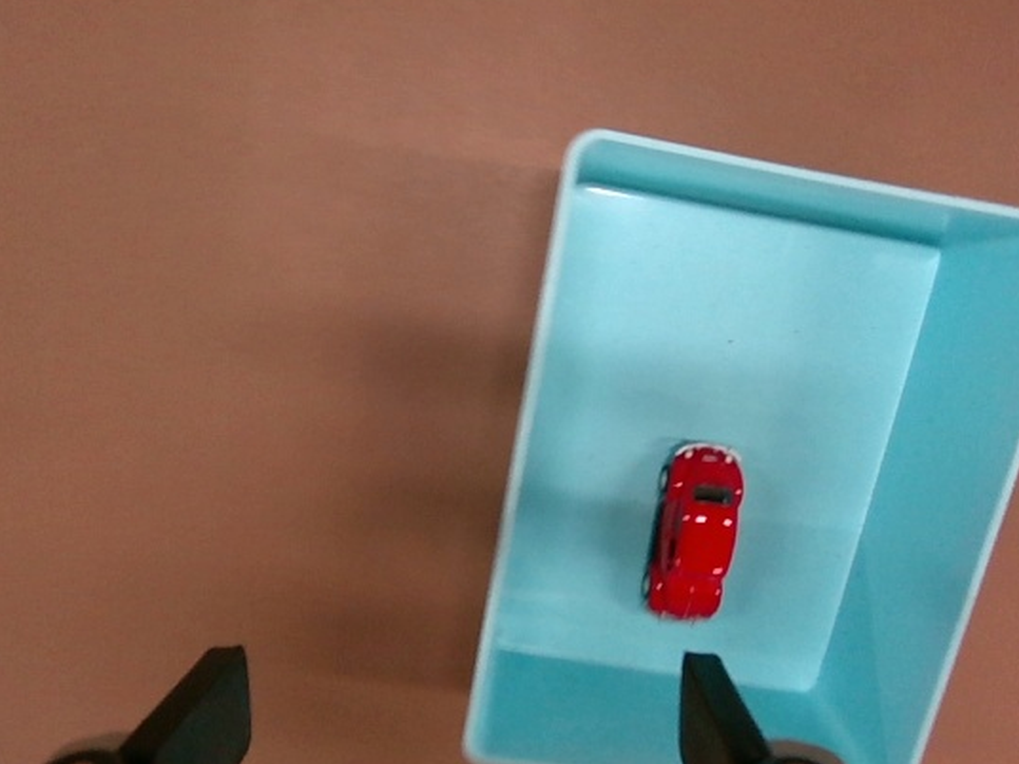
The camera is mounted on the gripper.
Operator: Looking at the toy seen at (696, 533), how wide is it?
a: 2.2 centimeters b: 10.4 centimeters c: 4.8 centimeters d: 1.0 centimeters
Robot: c
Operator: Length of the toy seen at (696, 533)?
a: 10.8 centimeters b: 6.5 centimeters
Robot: a
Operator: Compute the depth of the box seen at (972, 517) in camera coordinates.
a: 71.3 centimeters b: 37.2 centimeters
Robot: b
